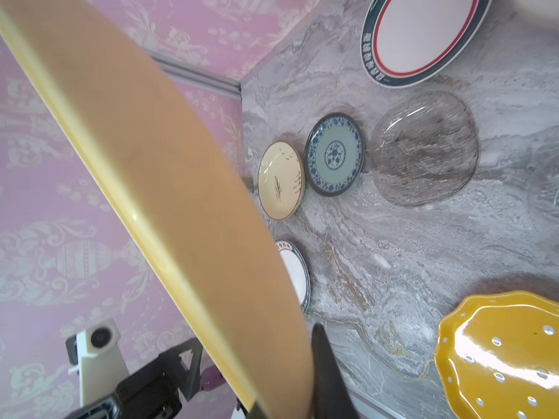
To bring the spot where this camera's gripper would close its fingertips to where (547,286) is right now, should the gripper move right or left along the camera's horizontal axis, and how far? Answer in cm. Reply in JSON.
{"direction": "right", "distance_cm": 28.1}

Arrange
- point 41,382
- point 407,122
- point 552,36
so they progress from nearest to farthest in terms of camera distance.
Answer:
1. point 552,36
2. point 407,122
3. point 41,382

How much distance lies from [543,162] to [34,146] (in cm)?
87.4

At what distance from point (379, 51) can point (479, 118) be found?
190 millimetres

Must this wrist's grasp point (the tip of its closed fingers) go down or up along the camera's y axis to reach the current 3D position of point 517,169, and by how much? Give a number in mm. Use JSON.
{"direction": "up", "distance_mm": 91}

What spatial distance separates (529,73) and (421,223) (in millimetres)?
200

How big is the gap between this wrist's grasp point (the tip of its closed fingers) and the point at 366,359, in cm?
40.9

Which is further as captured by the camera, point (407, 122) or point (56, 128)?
point (56, 128)

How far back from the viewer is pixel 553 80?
8.59 inches

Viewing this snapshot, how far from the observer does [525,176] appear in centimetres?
23.8

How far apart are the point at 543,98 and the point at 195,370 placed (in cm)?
48.9

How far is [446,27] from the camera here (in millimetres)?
295

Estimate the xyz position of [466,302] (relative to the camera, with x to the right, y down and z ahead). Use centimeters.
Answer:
(23.0, 10.7, 27.2)

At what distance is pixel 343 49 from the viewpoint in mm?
435

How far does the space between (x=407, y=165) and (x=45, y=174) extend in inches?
29.11

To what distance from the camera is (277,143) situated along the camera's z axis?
22.07 inches

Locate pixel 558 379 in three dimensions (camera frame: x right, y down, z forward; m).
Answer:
(0.288, 0.166, 0.221)

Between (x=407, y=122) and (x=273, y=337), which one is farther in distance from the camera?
(x=407, y=122)

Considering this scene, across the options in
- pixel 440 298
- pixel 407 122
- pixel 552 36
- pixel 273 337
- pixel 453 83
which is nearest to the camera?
pixel 273 337

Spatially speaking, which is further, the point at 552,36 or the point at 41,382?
the point at 41,382

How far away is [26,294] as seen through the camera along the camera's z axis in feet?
1.778

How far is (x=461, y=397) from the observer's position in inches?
11.44

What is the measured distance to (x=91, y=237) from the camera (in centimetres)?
60.3

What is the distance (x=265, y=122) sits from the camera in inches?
26.04

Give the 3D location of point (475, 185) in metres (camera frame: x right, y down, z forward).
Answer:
(0.249, -0.028, 0.276)

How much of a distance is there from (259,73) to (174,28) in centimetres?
22.1

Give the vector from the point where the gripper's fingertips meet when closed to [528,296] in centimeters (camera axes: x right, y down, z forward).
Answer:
(25.5, 3.8, 13.2)
